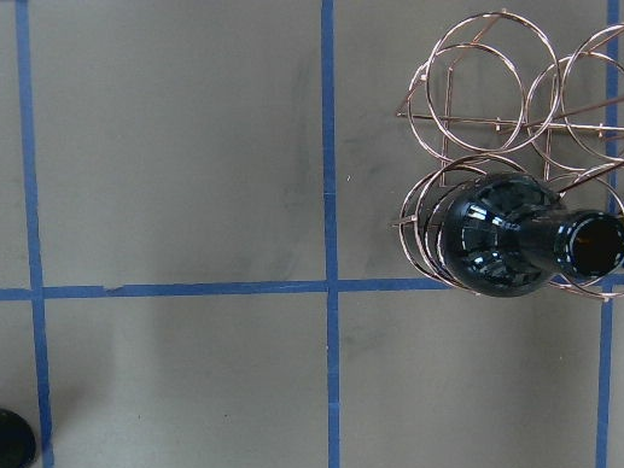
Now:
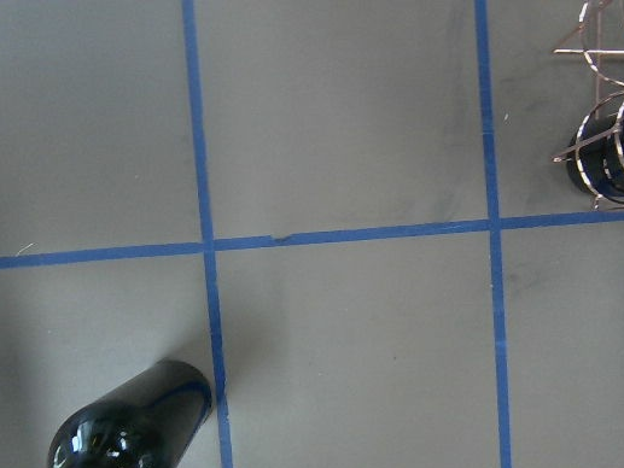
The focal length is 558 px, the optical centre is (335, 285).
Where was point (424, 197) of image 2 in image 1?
[262, 254]
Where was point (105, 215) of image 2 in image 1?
out of view
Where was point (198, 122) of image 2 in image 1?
[29, 165]
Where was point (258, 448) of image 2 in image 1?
out of view
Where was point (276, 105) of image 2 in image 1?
[112, 152]
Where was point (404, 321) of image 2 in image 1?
[238, 378]
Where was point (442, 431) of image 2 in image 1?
out of view
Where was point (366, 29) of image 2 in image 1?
[208, 80]
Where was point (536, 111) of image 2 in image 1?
[379, 175]
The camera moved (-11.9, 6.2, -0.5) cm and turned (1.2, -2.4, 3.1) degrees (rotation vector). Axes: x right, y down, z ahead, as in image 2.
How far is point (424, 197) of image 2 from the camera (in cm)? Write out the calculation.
Same point in image 1: (262, 254)
Lens distortion: small
Without the rotation = (262, 254) rotated by (-1.2, 2.4, -3.1) degrees = (284, 269)
Disparity in x = 284 − 424 = -140 px
Pixels from centre = 284 − 335 = -51 px
Depth = (focal length × move right − pixels from centre × move ahead) ÷ disparity = (558 × (-11.9) − (-51) × (-0.5)) ÷ (-140) = (-6640.2 − 25.5) ÷ (-140) = -6665.7 ÷ (-140) = 47.6 cm
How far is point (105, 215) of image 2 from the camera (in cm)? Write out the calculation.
Same point in image 1: out of view, so can't triangulate
Estimated depth ≈ 47.2 cm
